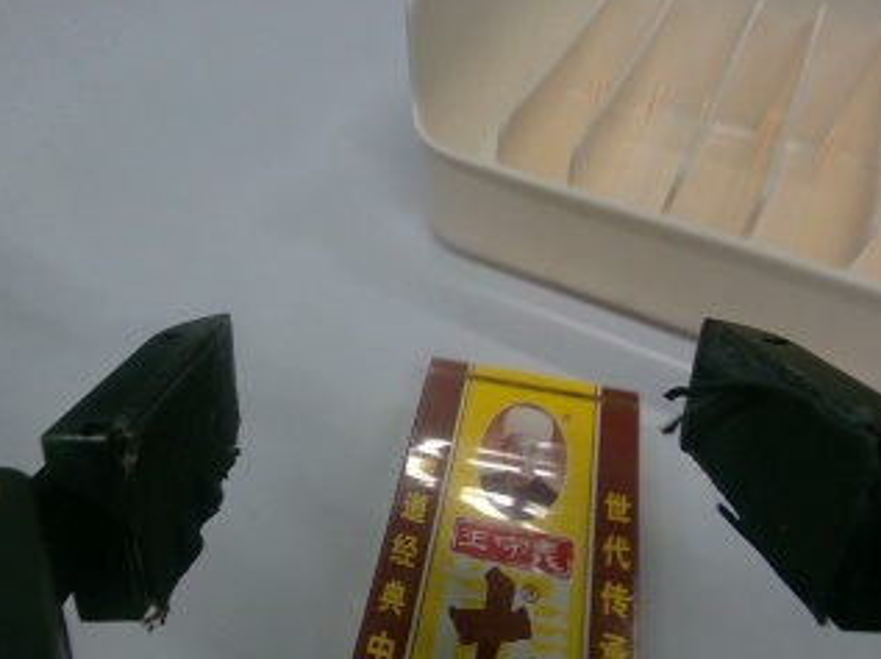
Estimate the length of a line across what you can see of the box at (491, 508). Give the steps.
True size ≈ 5.9 cm
Opposite edges: (393, 508), (637, 508)
Apparent size = 637 - 393 = 244 px
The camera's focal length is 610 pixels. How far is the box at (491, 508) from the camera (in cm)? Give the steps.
Depth = focal length × true size / apparent size = 610 × 5.9 / 244 = 14.8 cm
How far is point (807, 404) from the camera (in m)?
0.073
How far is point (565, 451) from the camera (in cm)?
15.5
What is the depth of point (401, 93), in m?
0.314
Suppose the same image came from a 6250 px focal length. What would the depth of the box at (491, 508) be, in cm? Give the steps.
Depth = focal length × true size / apparent size = 6250 × 5.9 / 244 = 151.1 cm
